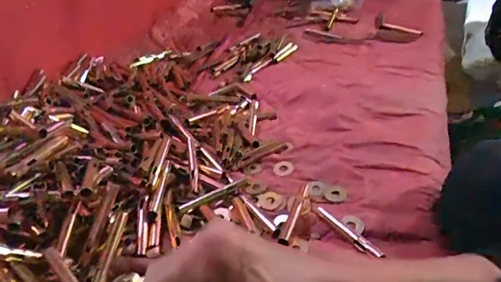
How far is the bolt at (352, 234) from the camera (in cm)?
39.8
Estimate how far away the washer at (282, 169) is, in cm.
51.1
